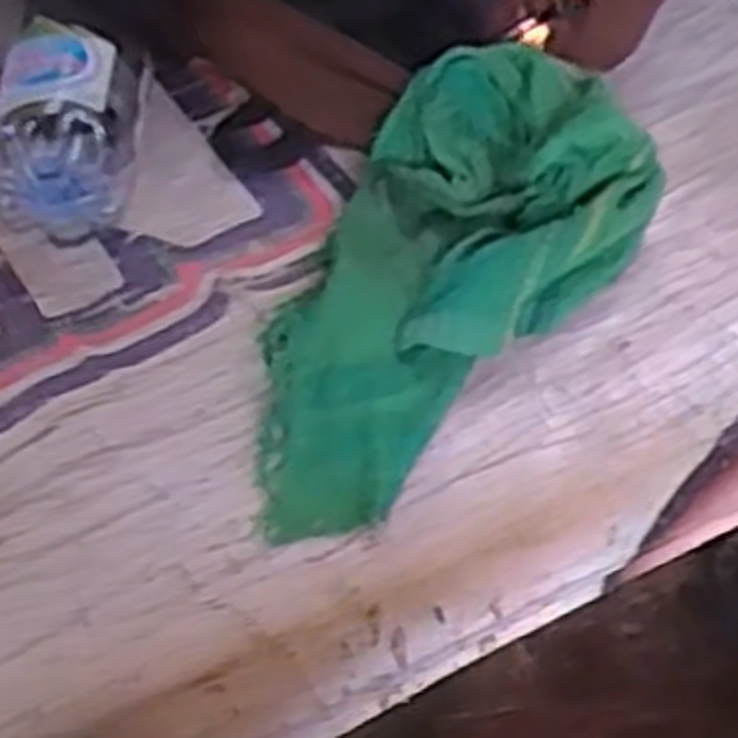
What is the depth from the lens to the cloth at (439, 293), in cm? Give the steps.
Edges: (643, 130), (260, 525)
Actual size across the view ≈ 29.4 cm
Size in pixels = sqrt((643 - 260)^2 + (525 - 130)^2) = 550 px
Focal length ≈ 1300 px
Depth = focal length * actual size / size in pixels = 1300 * 29.4 / 550 = 69.5 cm
